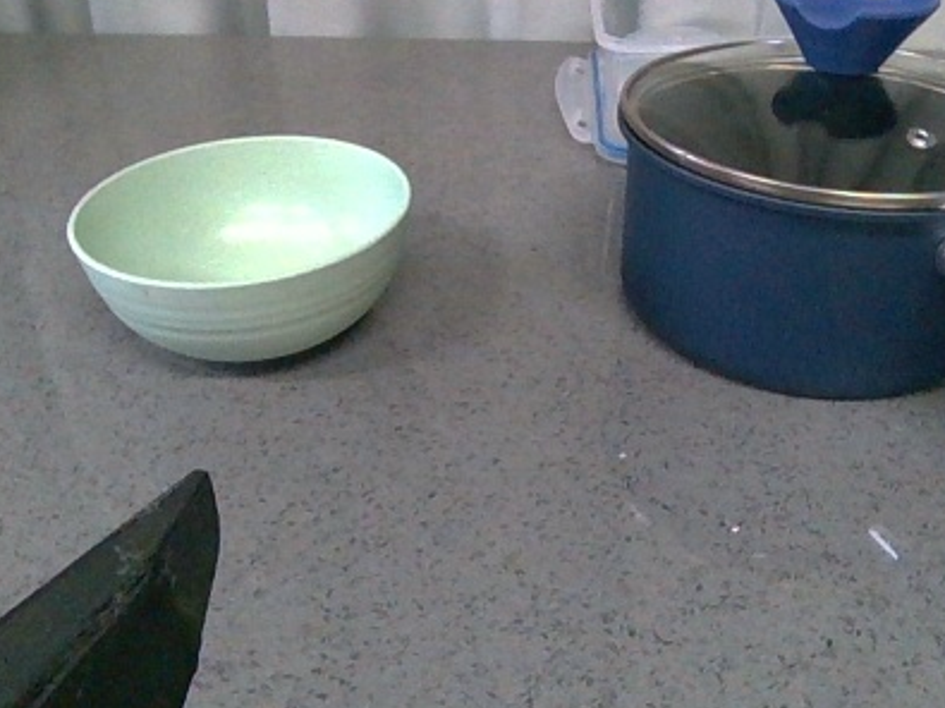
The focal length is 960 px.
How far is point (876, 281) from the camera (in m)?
0.331
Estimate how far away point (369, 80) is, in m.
0.691
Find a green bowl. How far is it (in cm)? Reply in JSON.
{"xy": [242, 247], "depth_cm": 43.9}
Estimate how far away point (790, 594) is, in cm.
28.6
